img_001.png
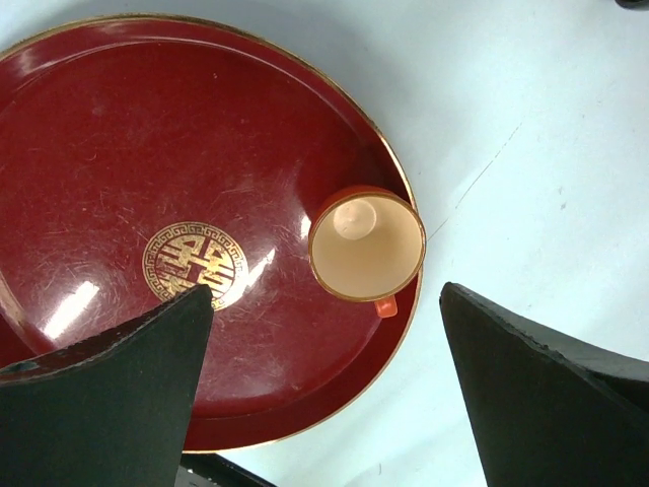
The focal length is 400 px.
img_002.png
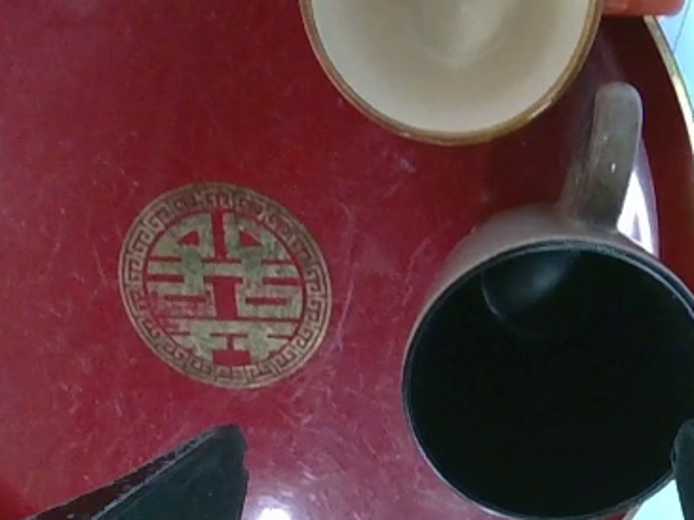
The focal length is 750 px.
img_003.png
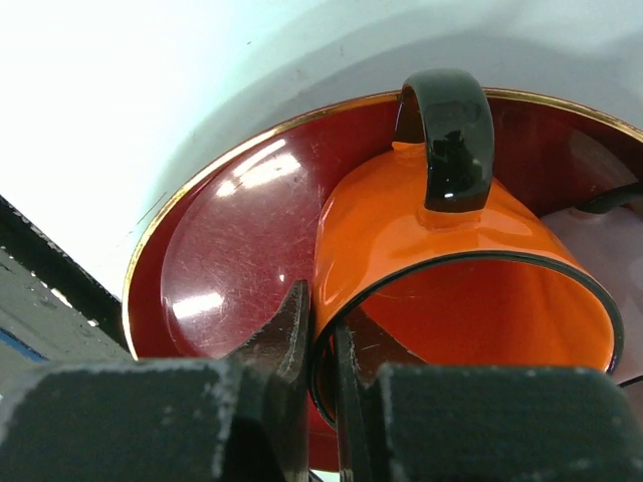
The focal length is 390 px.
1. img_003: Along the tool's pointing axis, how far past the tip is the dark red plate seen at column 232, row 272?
3.4 cm
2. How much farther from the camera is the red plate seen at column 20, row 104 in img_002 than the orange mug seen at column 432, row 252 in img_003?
12.6 cm
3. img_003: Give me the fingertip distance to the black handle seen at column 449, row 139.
7.6 cm
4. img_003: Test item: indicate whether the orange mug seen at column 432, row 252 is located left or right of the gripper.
right
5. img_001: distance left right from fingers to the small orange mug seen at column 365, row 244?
2.4 cm right
